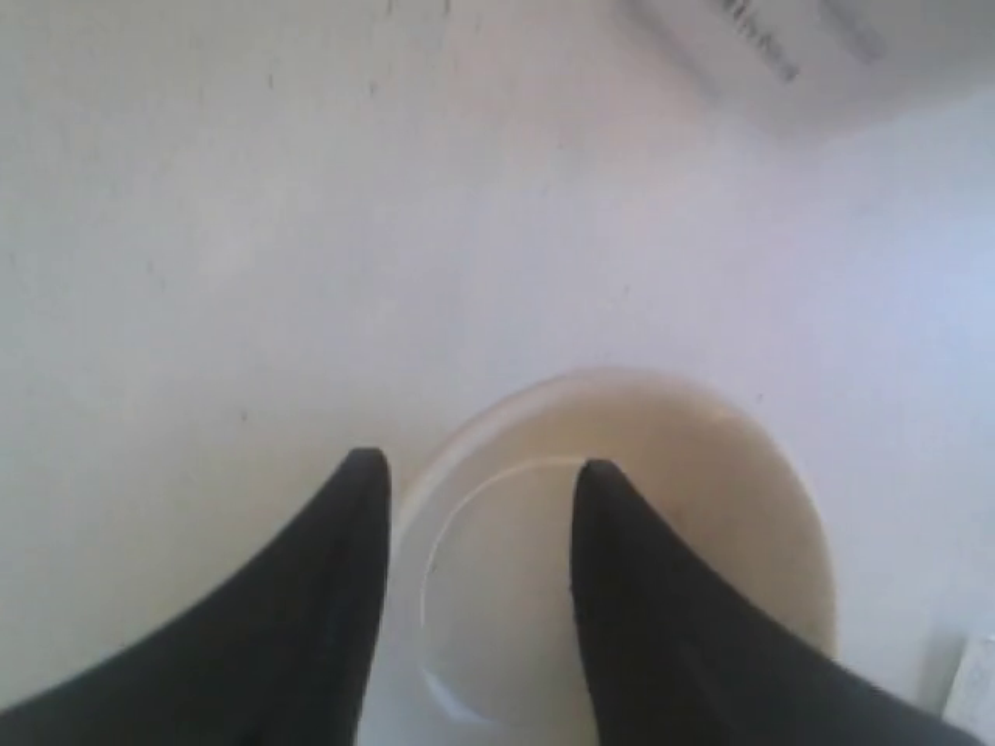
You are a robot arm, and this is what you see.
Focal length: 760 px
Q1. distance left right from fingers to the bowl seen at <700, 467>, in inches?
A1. 2.4 inches to the right

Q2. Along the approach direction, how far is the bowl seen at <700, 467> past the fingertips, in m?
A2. 0.089 metres

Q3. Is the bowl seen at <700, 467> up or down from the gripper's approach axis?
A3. down

